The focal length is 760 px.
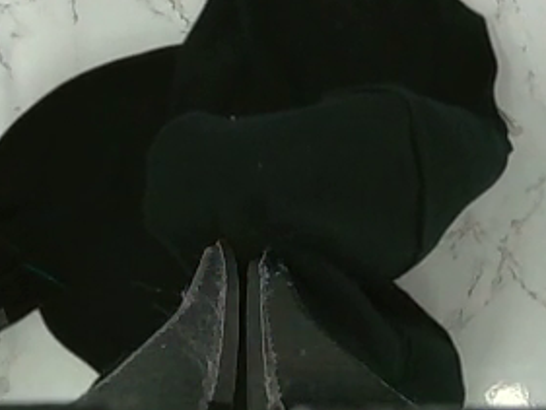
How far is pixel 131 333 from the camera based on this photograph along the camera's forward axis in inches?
19.92

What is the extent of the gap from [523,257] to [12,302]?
31.9 centimetres

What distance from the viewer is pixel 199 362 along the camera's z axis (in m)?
0.091

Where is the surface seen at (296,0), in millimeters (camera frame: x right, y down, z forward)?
(16, -143, 526)

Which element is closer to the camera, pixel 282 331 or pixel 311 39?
pixel 282 331

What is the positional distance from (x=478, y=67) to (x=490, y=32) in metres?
0.032

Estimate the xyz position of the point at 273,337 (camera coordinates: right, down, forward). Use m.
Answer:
(0.000, 0.017, 0.100)

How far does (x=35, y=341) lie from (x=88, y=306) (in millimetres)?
51

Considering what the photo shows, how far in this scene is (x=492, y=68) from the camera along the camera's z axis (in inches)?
19.69

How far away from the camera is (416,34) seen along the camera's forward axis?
1.669ft

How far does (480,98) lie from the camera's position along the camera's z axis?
492 mm

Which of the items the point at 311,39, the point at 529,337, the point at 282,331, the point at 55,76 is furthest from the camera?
the point at 55,76

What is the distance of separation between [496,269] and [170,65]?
0.853 feet

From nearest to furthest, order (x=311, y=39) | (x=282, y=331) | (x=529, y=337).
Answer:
(x=282, y=331)
(x=529, y=337)
(x=311, y=39)

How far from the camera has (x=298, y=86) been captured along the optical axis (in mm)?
514

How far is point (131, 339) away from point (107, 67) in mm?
196

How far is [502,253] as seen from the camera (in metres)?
0.482

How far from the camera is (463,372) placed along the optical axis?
46.8cm

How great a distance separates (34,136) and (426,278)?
0.294m

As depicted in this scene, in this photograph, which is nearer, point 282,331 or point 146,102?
point 282,331

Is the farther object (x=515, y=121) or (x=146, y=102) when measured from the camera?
(x=146, y=102)

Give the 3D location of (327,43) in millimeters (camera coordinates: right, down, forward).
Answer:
(37, -111, 520)

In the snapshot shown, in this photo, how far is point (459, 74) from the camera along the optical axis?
49.8 cm
